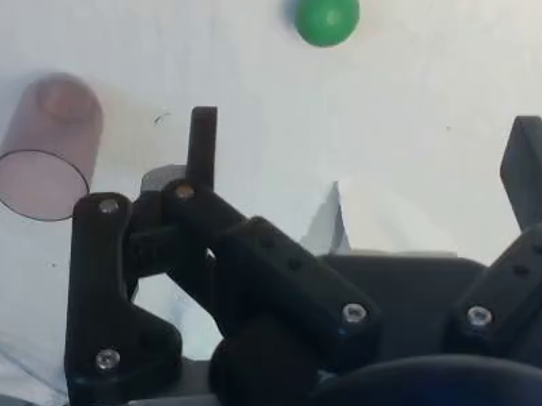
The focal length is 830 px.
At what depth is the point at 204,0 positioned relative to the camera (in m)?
0.585

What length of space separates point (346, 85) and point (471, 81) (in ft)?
0.301

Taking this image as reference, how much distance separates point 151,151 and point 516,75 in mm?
287

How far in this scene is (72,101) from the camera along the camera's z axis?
0.614m

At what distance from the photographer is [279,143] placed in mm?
671

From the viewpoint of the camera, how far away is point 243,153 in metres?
0.678

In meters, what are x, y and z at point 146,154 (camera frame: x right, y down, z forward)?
(-0.103, -0.040, 0.681)

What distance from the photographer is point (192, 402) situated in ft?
0.467

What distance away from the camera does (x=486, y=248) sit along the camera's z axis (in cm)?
74.5

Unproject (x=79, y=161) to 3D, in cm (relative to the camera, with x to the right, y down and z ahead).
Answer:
(-13.2, -2.9, 57.0)

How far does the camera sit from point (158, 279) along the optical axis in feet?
2.581

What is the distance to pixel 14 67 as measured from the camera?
2.050ft

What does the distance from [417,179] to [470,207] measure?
0.057 metres

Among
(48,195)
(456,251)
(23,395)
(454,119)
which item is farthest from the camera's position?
(23,395)

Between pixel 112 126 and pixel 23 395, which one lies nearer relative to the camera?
pixel 112 126

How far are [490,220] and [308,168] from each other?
0.551 feet

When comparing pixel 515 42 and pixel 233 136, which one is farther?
pixel 233 136

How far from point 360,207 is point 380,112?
0.092 metres

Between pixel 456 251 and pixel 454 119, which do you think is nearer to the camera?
pixel 454 119

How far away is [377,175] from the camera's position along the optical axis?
69.1 centimetres

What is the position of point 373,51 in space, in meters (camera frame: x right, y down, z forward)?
(0.074, -0.109, 0.611)

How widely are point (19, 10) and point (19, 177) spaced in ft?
0.397

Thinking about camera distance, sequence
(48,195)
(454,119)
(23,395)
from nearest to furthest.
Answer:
(48,195)
(454,119)
(23,395)
